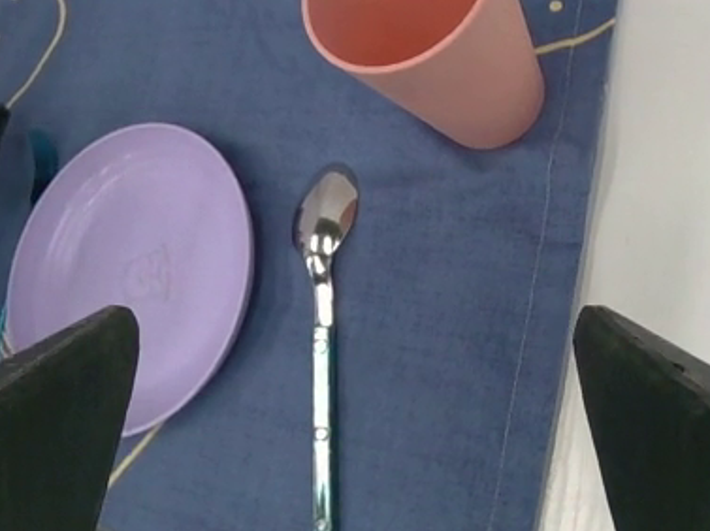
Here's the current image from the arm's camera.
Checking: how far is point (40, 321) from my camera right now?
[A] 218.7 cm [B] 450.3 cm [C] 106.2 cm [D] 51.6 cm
[D]

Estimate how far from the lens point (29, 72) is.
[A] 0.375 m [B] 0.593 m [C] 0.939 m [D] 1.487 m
[B]

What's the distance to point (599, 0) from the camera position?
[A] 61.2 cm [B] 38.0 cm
[B]

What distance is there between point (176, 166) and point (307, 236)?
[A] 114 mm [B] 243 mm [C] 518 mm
[A]

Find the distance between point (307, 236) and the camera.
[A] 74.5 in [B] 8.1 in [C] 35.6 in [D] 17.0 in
[D]

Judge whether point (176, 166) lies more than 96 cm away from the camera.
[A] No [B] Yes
[A]

